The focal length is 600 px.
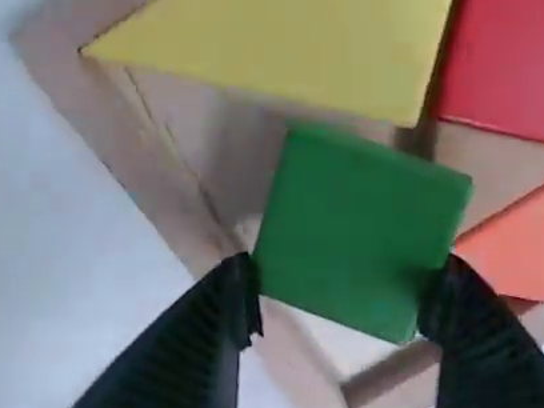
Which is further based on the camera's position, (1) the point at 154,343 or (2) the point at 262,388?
(2) the point at 262,388

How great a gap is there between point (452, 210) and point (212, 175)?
5.5cm

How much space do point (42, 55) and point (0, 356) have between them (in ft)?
0.252

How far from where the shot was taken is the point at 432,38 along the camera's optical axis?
0.414 ft

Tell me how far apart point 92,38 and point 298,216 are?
5.7 cm

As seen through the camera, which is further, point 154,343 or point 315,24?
point 315,24

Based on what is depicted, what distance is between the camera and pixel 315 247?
123 millimetres

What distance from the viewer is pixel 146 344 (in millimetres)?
103

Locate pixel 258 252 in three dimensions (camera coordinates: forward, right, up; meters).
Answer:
(0.126, -0.003, -0.010)

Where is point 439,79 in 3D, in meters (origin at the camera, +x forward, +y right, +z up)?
(0.130, 0.037, 0.027)

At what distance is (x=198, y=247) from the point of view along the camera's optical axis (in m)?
0.147

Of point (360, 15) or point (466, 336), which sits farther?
point (360, 15)

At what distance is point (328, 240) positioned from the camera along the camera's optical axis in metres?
0.122

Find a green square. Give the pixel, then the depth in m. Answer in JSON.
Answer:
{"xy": [359, 231], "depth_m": 0.120}

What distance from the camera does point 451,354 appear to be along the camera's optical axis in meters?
0.100

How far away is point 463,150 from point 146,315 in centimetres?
8.7

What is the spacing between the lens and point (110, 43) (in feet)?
0.423

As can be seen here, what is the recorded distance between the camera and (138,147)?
0.454ft
